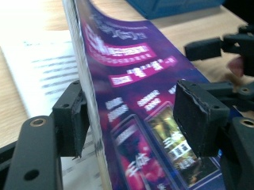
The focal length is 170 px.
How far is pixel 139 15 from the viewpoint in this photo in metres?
0.260

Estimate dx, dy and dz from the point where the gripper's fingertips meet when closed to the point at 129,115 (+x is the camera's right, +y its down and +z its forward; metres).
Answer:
(-0.004, 0.015, 0.033)

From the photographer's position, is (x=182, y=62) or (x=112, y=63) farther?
(x=182, y=62)

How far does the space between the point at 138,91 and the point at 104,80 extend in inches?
1.34

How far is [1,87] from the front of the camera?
12.9cm

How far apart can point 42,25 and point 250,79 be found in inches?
11.12

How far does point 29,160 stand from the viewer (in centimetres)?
5.2

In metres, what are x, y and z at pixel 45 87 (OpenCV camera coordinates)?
(-0.068, -0.006, 0.141)

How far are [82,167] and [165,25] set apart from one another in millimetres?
235

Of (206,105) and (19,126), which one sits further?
(19,126)

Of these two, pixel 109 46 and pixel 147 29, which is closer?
pixel 109 46

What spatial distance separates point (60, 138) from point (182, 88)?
6.9 cm

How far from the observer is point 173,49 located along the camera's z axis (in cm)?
22.4

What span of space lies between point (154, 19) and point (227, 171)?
9.78 inches

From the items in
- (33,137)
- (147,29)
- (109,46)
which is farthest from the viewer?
(147,29)

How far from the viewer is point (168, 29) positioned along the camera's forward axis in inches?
10.41

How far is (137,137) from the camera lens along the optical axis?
5.32 inches

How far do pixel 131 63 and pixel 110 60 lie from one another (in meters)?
0.023

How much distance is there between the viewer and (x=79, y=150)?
0.268ft

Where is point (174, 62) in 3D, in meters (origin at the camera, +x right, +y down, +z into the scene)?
(0.057, -0.040, 0.209)

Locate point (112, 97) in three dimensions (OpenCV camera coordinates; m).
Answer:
(-0.013, 0.002, 0.149)

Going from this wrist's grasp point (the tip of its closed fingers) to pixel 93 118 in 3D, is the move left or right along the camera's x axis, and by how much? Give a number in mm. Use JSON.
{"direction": "left", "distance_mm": 24}

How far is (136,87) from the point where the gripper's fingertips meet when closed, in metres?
0.054

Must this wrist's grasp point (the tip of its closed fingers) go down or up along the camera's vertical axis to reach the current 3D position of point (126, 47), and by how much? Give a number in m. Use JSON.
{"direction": "up", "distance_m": 0.056}

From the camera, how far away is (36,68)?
0.488ft

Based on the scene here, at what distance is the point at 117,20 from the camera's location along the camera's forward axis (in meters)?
0.225

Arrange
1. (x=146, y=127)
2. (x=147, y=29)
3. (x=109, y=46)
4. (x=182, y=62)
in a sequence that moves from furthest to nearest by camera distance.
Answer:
(x=147, y=29) > (x=182, y=62) > (x=109, y=46) > (x=146, y=127)
